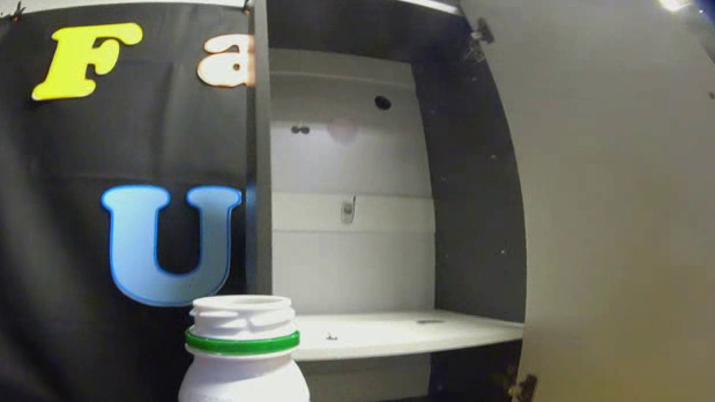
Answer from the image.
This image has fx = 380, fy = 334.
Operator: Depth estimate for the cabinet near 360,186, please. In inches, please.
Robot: It's 28.8 in away.
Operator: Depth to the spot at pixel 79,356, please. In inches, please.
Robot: It's about 22.5 in away.
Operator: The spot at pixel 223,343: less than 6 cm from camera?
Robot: no
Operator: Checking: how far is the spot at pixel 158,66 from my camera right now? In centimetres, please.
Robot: Approximately 84.3 cm.
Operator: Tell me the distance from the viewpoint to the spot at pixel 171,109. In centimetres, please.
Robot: That's 82.0 cm.
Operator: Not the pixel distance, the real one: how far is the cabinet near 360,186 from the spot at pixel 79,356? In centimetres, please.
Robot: approx 75.1 cm
